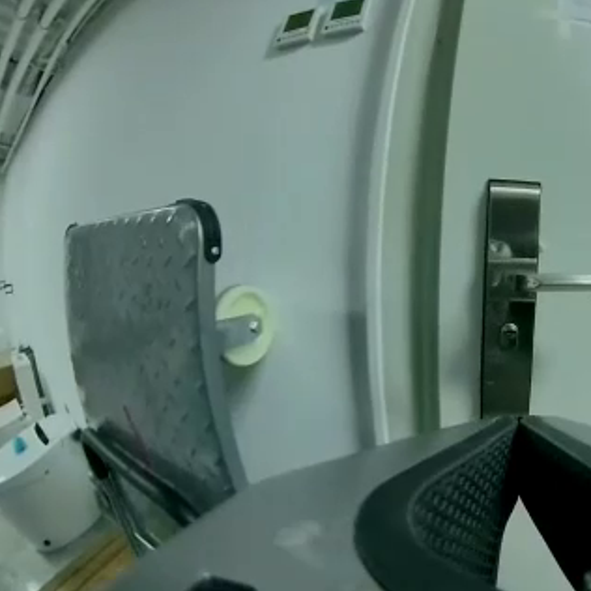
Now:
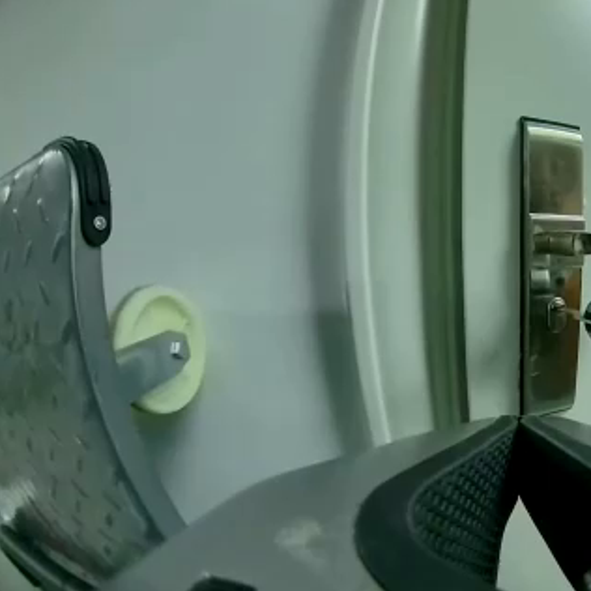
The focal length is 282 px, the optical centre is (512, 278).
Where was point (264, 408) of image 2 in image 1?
[305, 377]
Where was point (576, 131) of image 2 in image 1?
[537, 187]
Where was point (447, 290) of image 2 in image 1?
[430, 310]
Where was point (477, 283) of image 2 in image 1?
[449, 307]
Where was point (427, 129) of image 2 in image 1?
[422, 193]
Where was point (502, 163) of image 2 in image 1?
[472, 215]
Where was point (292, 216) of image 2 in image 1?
[335, 249]
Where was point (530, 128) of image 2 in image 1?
[494, 188]
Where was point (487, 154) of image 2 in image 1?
[460, 211]
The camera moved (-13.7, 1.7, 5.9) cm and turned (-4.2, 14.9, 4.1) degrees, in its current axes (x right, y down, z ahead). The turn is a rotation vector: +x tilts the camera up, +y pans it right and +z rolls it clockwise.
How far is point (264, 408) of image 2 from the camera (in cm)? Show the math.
Same point in image 1: (305, 377)
Lens distortion: too large to triangulate
Estimated depth ≈ 24.4 cm
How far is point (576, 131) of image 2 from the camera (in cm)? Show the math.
Same point in image 1: (537, 187)
Lens distortion: too large to triangulate
Estimated depth ≈ 27.9 cm
